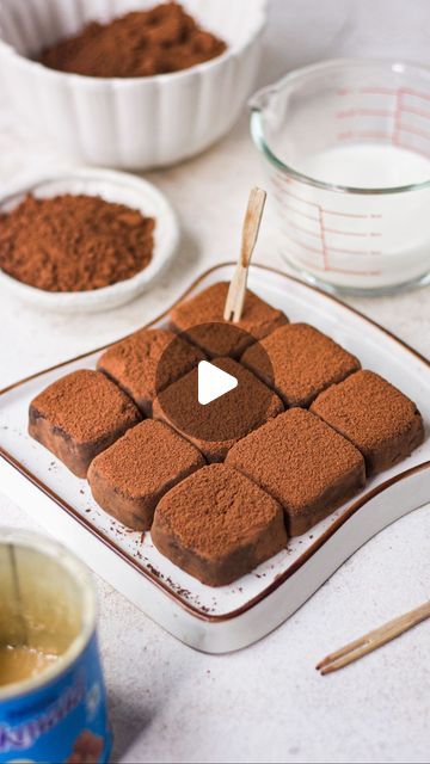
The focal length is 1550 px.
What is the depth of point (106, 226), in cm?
46.9
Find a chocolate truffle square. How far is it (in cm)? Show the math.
Location: (301, 467)
Edges: (246, 437), (352, 496)
Size in the image = √((352 - 246)² + (496 - 437)²) = 121 px
Actual size ≈ 3.0 cm
Depth = focal length × actual size / size in the image = 1550 × 3.0 / 121 = 38.4 cm
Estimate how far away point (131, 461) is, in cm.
39.0
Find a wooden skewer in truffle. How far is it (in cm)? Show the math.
Location: (245, 256)
Edges: (231, 320), (259, 189)
Size in the image = √((259 - 231)² + (320 - 189)²) = 134 px
Actual size ≈ 3.7 cm
Depth = focal length × actual size / size in the image = 1550 × 3.7 / 134 = 42.8 cm
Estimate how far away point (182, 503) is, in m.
0.378
